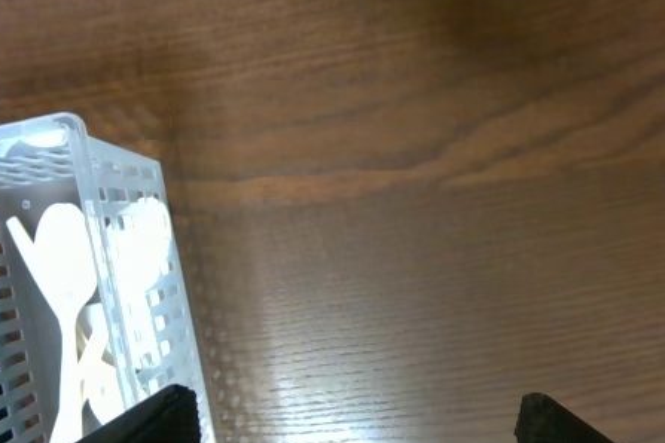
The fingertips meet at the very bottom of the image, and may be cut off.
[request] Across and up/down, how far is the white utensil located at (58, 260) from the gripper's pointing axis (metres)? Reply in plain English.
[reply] Aligning the claw with the white utensil located at (58, 260) in the gripper's own frame takes 0.172 metres to the left and 0.049 metres down.
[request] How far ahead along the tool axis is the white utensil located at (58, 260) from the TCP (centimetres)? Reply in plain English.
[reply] In the gripper's forward direction, the gap from the tips to the white utensil located at (58, 260) measures 17.7 centimetres.
